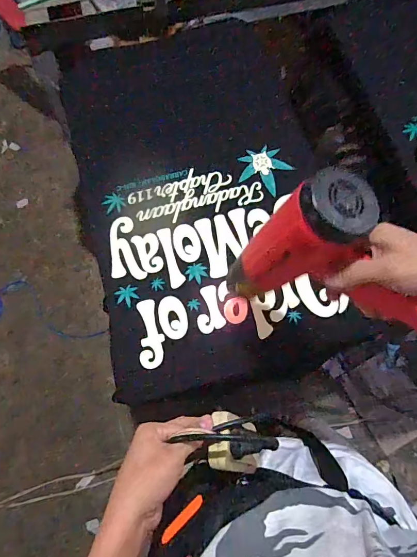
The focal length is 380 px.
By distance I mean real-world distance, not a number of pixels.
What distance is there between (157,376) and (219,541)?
23.2 centimetres

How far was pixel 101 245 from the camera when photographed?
0.601 meters

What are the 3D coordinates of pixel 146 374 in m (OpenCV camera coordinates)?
(-0.091, 0.141, 0.551)

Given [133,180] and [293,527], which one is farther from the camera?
[133,180]

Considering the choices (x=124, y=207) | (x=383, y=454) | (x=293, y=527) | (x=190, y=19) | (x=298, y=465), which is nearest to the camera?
(x=293, y=527)

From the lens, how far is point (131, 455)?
1.249ft

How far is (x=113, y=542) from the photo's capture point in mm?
337

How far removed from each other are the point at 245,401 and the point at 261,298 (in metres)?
0.154

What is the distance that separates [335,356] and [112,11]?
774 mm

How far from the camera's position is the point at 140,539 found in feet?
1.175

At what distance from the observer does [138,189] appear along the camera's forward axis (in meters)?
0.635

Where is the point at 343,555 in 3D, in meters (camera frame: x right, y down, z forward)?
(0.114, 0.235, 0.326)

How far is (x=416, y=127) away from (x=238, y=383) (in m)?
0.552

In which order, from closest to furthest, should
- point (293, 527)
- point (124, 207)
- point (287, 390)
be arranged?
point (293, 527)
point (287, 390)
point (124, 207)

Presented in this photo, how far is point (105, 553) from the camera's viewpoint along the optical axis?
33.3cm

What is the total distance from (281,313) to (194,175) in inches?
10.83

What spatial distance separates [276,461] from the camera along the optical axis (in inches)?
21.00

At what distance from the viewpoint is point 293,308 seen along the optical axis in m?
0.581

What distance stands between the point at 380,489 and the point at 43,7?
104.2 cm

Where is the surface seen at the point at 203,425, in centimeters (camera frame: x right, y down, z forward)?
(-0.5, 15.5, 40.1)

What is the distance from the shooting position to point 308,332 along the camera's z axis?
1.894 feet

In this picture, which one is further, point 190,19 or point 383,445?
point 383,445
